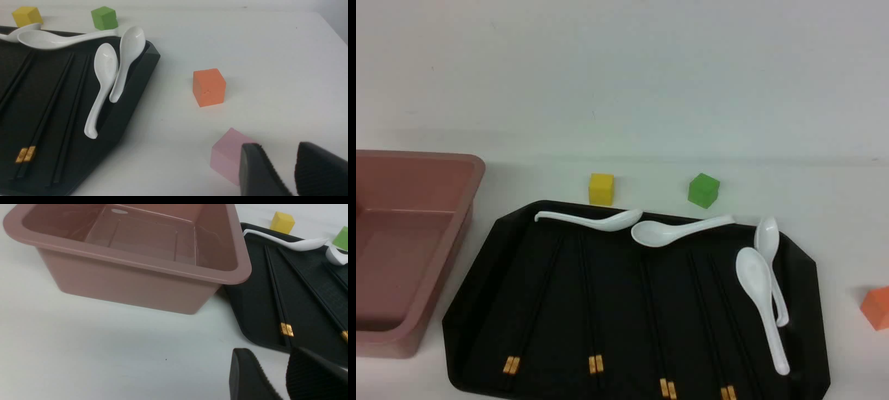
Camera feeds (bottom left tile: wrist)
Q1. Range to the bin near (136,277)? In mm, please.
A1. Roughly 236 mm.

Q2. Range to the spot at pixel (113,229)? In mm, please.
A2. Roughly 388 mm.

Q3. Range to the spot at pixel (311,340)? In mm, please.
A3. Roughly 314 mm.

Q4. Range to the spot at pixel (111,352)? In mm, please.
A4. Roughly 240 mm.

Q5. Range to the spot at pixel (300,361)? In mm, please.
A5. Roughly 103 mm.

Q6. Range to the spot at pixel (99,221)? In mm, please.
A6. Roughly 394 mm.

